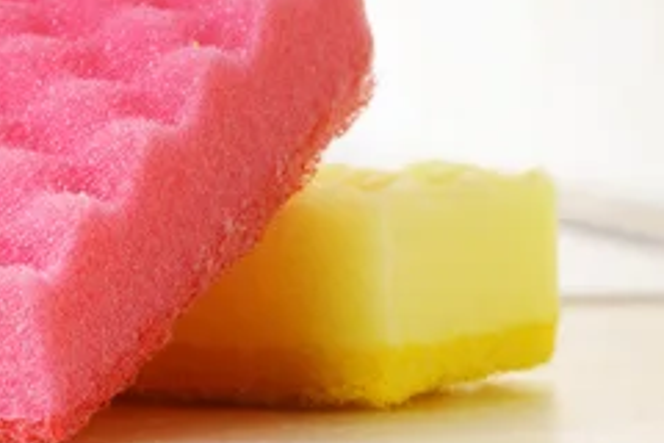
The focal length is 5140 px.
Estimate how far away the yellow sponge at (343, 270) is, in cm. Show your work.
Endpoints: (153, 356), (553, 353)
Real span ≈ 5.9 cm
Span in the image = √((553 - 153)² + (356 - 353)²) = 400 px
Distance from the camera = focal length × real span / span in the image = 5140 × 5.9 / 400 = 75.8 cm
